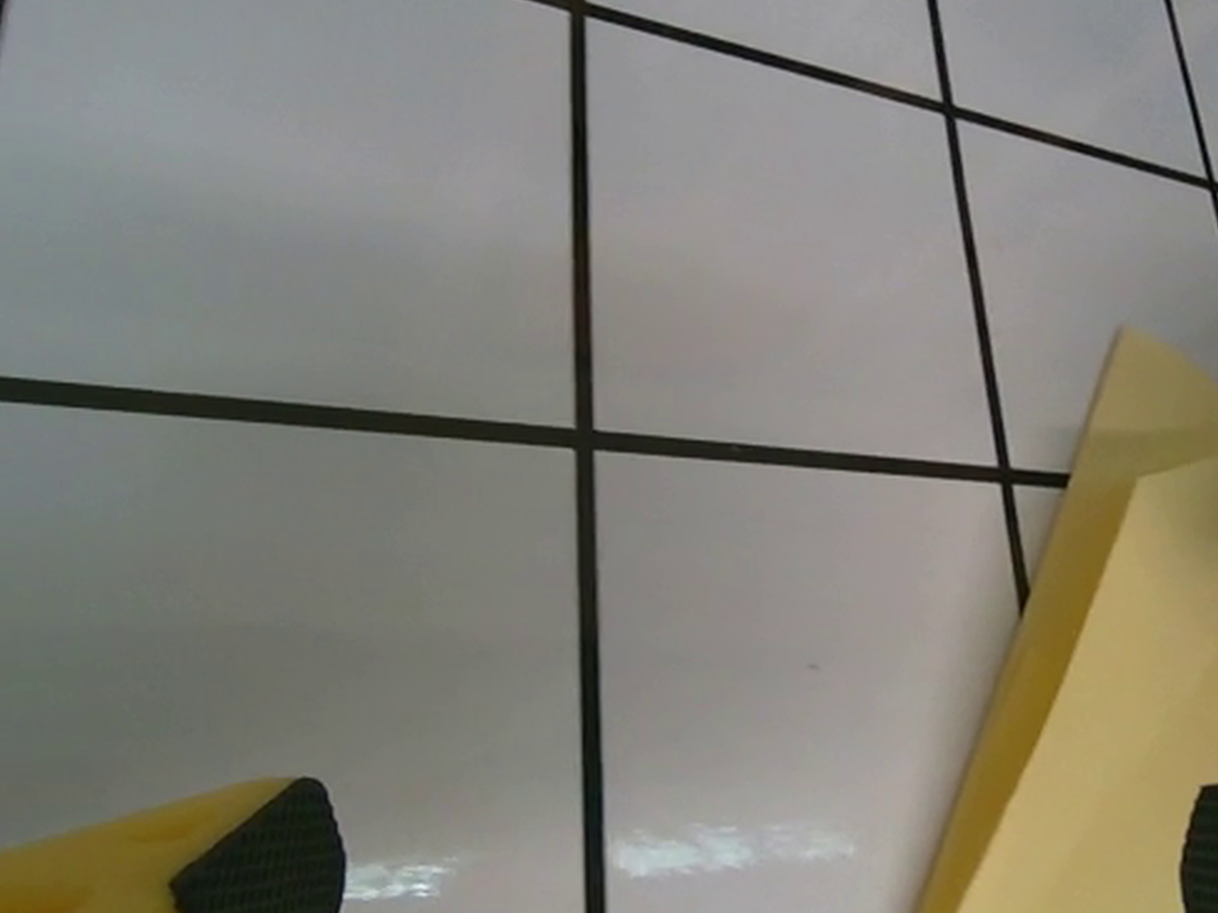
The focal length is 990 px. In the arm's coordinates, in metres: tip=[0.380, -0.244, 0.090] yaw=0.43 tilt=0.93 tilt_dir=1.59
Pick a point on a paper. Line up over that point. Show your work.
Paper: pixel (1166, 674)
Spot straight below the gripper: (530, 837)
Error right in the image ≈ 0.143 m
Error up in the image ≈ 0.036 m
Image right, in the arm's axes = (cos(yaw), sin(yaw)) = (cos(0.43), sin(0.43)) = (0.909, 0.417)
Image up, in the arm's axes = (-sin(yaw), cos(yaw)) = (-0.417, 0.909)
Move = error right × image right + error up × image up = 0.143 × (0.909, 0.417) + 0.036 × (-0.417, 0.909) = (0.115, 0.092) m
Goal = tip + move = (0.380, -0.244) + (0.115, 0.092) = (0.495, -0.152) m
Length of the move = √(0.115² + 0.092²) = 0.147 m
Lined up already (within 0.02 m)? 0.147 ≥ 0.02, so no
